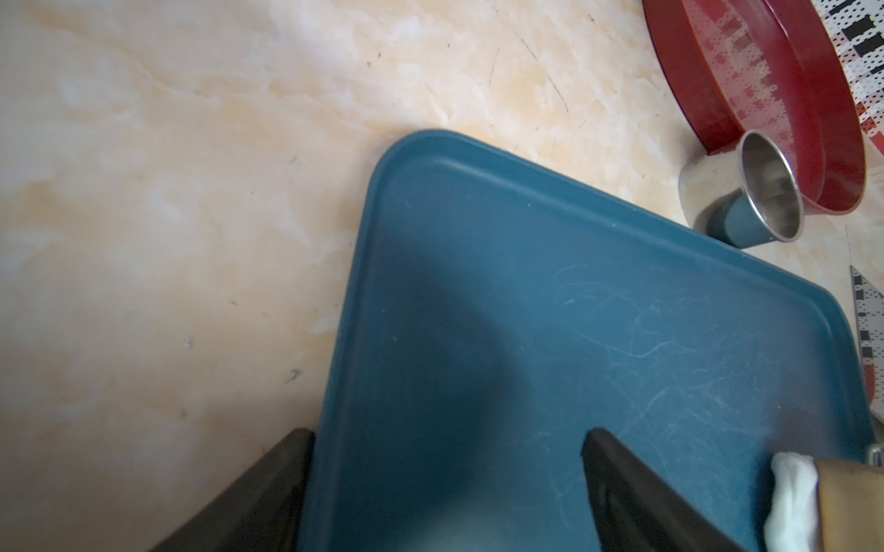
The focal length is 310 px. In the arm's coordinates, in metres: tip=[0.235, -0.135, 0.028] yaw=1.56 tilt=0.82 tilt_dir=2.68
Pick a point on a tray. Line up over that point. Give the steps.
Tray: pixel (502, 311)
Spot straight below the gripper: (428, 436)
Error right in the picture ≈ 0.033 m
Error up in the picture ≈ 0.043 m
Picture right, in the arm's axes = (cos(yaw), sin(yaw)) = (cos(1.56), sin(1.56)) = (0.011, 1.000)
Picture up, in the arm's axes = (-sin(yaw), cos(yaw)) = (-1.000, 0.011)
Move = error right * picture right + error up * picture up = 0.033 * (0.011, 1.000) + 0.043 * (-1.000, 0.011) = (-0.043, 0.033) m
Target = tip + move = (0.235, -0.135) + (-0.043, 0.033) = (0.192, -0.102) m
Distance to move = sqrt((-0.043)^2 + 0.033^2) = 0.054 m
Already lined up (within 0.02 m)? 0.054 >= 0.02, so no
